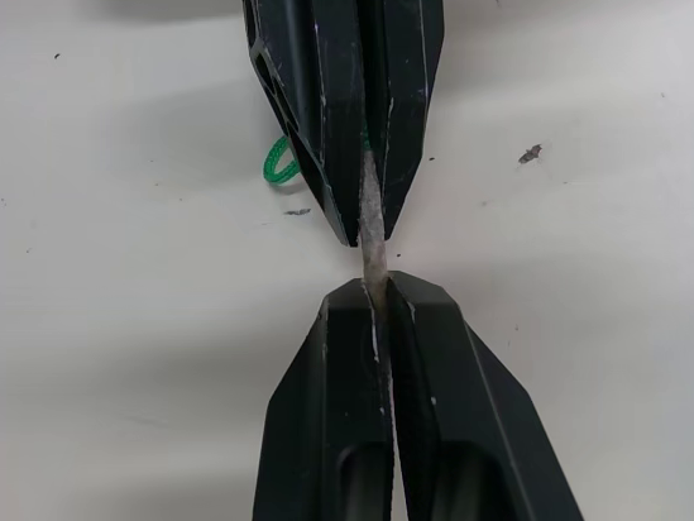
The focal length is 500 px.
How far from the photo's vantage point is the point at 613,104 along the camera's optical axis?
0.134 meters

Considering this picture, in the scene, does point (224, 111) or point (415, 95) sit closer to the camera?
point (415, 95)

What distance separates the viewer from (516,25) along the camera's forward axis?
0.136 m

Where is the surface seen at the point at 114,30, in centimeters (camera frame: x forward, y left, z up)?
(12.5, 6.1, 6.0)

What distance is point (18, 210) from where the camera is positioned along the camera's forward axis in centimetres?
11.5

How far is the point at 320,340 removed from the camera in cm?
7.3

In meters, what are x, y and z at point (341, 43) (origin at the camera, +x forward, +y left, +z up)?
(0.083, 0.001, 0.037)

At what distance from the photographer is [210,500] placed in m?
0.106

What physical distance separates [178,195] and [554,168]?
95mm

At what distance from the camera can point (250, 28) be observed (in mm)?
90

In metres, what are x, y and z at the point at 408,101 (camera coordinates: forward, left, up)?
(0.089, -0.011, 0.029)

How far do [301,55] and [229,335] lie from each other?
0.063m

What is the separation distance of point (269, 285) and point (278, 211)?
18mm

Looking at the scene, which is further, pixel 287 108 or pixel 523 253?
pixel 523 253

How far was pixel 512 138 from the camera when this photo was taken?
0.130 metres

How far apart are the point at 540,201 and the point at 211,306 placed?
8.5 centimetres

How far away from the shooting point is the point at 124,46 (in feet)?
0.408

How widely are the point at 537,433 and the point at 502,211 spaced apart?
72 mm

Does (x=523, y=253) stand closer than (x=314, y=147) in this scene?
No

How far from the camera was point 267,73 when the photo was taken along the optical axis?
93 mm
